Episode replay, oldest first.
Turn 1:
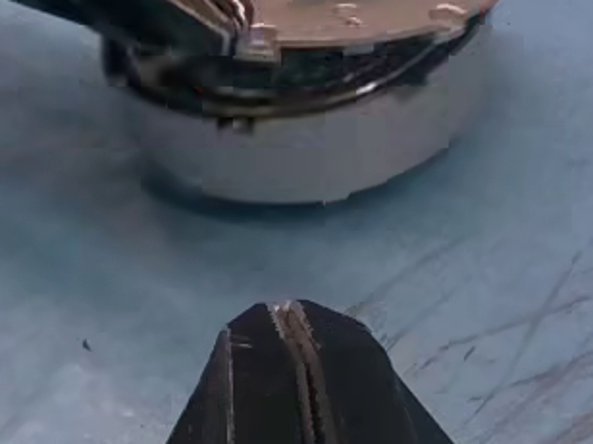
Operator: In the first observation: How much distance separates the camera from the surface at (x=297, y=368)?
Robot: approximately 8.2 cm
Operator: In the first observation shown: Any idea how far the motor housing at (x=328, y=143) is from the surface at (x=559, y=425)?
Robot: approximately 7.0 cm
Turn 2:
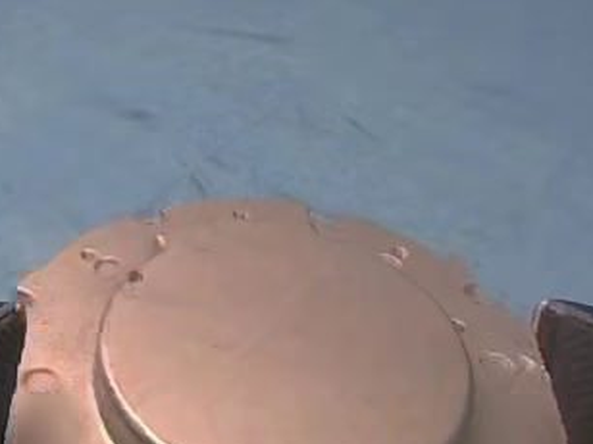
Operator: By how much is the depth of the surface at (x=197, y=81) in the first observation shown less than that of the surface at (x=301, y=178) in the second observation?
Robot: 6.5 cm
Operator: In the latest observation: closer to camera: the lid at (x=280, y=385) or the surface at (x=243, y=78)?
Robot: the lid at (x=280, y=385)
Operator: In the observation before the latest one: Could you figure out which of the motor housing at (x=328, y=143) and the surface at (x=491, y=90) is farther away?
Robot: the surface at (x=491, y=90)
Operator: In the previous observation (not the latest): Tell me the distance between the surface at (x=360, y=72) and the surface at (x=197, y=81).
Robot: approximately 3.4 cm
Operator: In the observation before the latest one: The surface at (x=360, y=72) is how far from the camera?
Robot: approximately 15.8 cm
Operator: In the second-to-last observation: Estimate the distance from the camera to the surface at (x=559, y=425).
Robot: approximately 14.6 cm
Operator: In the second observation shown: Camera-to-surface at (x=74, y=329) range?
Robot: approximately 10.6 cm
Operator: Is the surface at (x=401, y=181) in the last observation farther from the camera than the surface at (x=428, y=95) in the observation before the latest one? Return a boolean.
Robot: true
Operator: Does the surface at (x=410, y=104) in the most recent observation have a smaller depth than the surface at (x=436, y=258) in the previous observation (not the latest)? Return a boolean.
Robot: false
